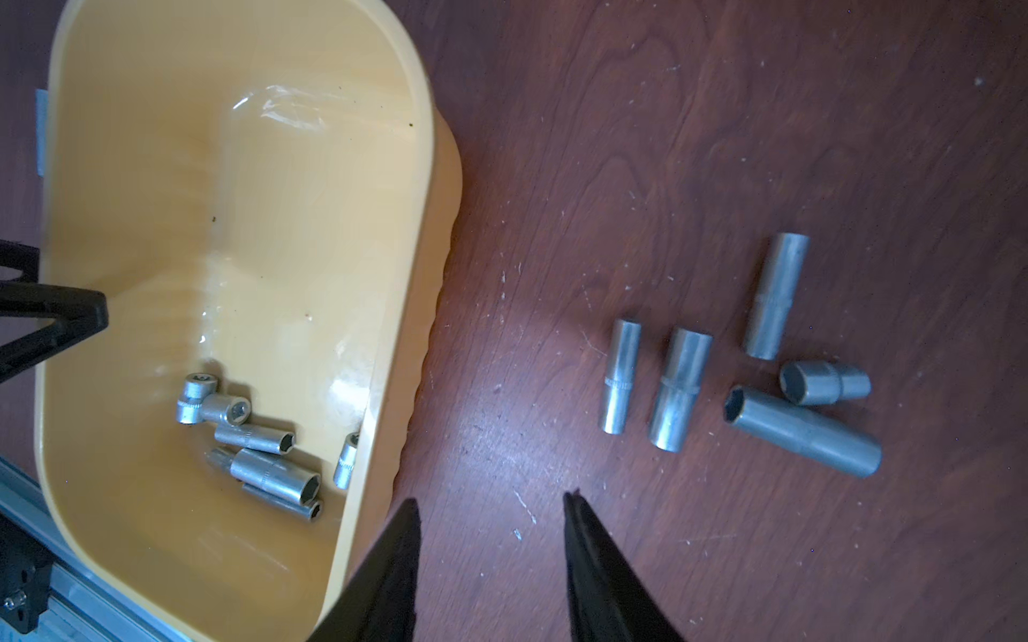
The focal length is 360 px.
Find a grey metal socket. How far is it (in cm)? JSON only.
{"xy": [811, 435], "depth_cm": 13.3}
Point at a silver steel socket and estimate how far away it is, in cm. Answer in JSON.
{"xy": [622, 355], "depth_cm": 15.0}
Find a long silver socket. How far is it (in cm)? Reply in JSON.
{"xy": [690, 344], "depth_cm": 14.1}
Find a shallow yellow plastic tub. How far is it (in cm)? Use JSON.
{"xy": [255, 163], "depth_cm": 18.9}
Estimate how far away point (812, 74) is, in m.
0.133
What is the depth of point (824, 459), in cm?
13.3
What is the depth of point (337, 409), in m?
0.195
